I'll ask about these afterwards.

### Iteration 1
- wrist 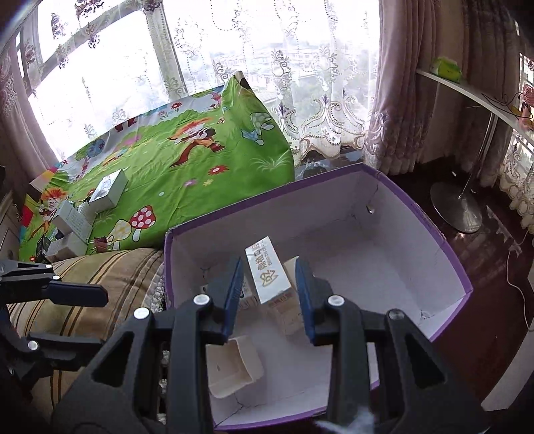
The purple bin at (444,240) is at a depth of 17.0 centimetres.
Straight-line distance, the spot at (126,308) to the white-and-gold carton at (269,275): 13.6 centimetres.
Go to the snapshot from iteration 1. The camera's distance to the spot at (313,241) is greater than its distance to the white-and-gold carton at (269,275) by 15.5 centimetres.
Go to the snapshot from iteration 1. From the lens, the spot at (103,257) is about 18.5 centimetres away.

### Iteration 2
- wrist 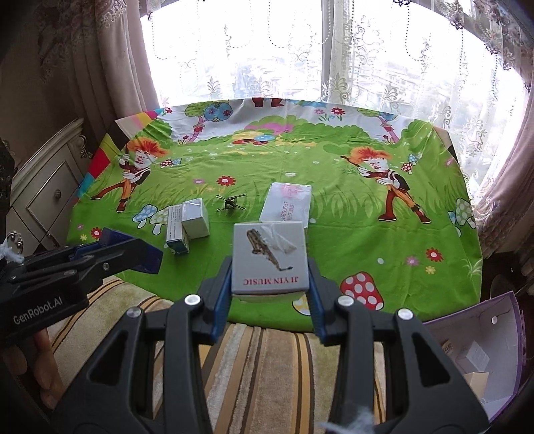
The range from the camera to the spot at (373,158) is 44.5 centimetres.
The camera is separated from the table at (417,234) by 27.6 centimetres.

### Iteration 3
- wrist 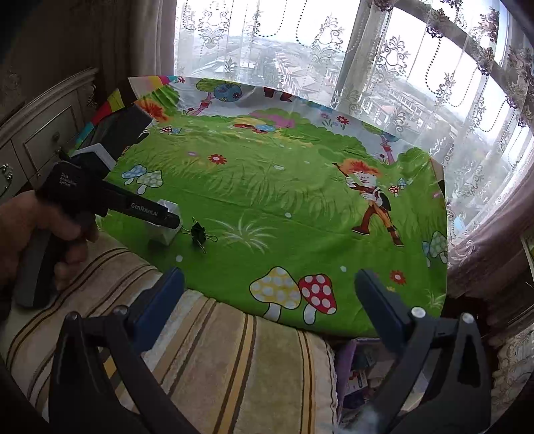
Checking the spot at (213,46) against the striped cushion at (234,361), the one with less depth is the striped cushion at (234,361).
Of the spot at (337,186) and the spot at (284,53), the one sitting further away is the spot at (284,53).
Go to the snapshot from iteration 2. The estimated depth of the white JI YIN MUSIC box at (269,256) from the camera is 10.3 centimetres.
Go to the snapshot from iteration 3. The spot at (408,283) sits 26.7 centimetres from the camera.

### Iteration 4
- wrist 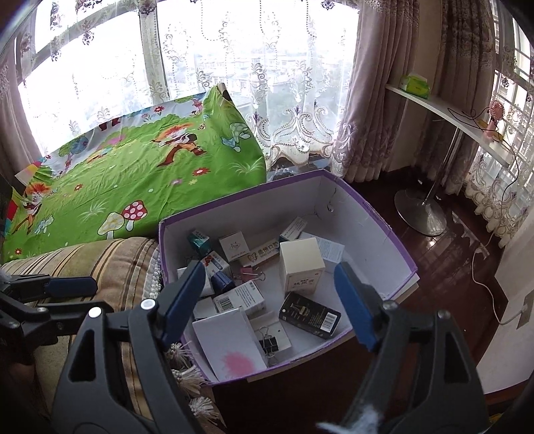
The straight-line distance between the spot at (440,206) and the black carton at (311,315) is 150.3 centimetres.
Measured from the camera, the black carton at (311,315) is 25.3 centimetres away.
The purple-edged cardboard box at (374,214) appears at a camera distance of 28.5 centimetres.
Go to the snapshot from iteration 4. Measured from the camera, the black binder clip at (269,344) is 23.9 centimetres away.
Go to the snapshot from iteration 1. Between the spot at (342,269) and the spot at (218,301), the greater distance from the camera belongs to the spot at (342,269).
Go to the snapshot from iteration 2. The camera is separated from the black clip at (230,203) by 32.6 centimetres.
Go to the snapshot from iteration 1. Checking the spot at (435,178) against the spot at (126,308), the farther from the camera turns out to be the spot at (435,178).
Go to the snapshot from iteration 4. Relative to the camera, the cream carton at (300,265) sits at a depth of 24.9 centimetres.
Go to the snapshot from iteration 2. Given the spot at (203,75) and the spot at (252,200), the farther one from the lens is the spot at (203,75).
